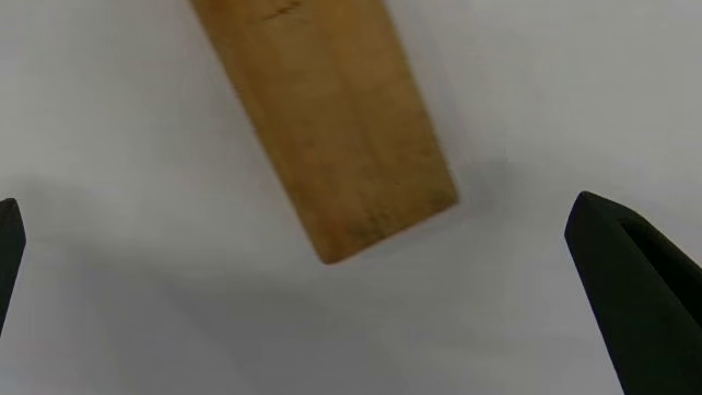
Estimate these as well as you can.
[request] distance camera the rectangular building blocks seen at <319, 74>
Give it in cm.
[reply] Approximately 14.0 cm.
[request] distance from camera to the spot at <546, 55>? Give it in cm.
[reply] Roughly 17.7 cm.
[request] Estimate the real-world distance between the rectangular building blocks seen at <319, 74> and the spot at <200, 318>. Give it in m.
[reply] About 0.073 m.
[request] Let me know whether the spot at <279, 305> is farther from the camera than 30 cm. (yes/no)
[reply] No.
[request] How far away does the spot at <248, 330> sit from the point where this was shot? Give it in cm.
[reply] Somewhere near 18.1 cm.
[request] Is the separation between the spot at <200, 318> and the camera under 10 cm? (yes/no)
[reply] No.
